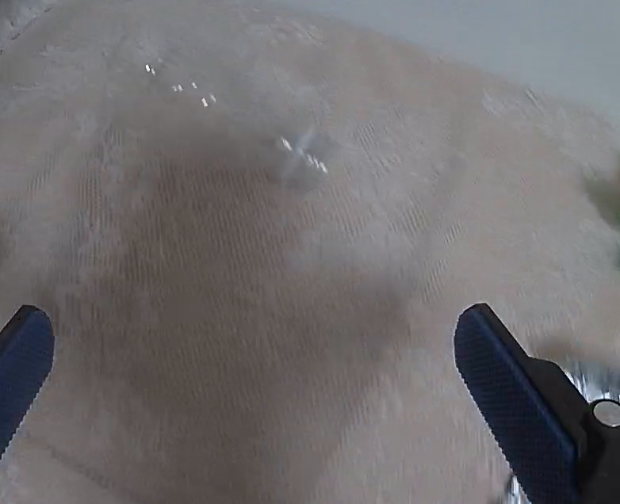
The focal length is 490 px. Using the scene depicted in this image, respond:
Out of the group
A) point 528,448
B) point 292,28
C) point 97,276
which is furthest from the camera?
point 292,28

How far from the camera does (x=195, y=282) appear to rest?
0.697 ft

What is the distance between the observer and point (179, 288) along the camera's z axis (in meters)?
0.210

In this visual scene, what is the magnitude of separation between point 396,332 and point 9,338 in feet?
0.521

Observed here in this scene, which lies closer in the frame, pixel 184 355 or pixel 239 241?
pixel 184 355

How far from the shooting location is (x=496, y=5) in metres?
0.248

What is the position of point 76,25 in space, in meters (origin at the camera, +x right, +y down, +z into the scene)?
(-0.158, -0.151, 0.280)

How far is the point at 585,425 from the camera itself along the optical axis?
0.237 feet

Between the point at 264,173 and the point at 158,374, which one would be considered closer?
the point at 158,374

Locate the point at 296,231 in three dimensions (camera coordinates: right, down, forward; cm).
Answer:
(-0.6, -1.0, 22.9)

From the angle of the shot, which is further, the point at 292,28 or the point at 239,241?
the point at 292,28

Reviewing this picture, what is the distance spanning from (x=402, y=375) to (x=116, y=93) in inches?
8.45

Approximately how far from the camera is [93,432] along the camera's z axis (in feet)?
0.583

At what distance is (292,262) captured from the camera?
0.222m

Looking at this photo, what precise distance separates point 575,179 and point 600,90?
0.067m

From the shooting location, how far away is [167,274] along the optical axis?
8.37 inches

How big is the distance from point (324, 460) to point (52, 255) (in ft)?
0.500

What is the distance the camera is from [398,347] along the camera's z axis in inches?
8.21

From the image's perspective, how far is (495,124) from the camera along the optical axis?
10.70 inches

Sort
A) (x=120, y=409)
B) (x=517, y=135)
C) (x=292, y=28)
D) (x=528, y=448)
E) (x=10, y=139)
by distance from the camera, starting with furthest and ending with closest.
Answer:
(x=292, y=28), (x=517, y=135), (x=10, y=139), (x=120, y=409), (x=528, y=448)

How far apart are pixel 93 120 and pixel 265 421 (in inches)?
7.19

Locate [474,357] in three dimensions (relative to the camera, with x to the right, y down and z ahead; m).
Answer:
(0.038, 0.025, 0.107)

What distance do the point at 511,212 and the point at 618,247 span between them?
0.240 ft
